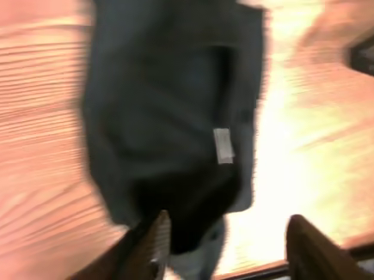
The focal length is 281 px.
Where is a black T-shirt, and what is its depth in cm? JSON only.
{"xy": [169, 100], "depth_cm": 26.5}
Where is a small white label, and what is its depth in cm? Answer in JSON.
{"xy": [224, 145], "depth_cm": 28.7}
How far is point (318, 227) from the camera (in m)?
0.380
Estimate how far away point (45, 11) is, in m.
0.237
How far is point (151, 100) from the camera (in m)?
0.265
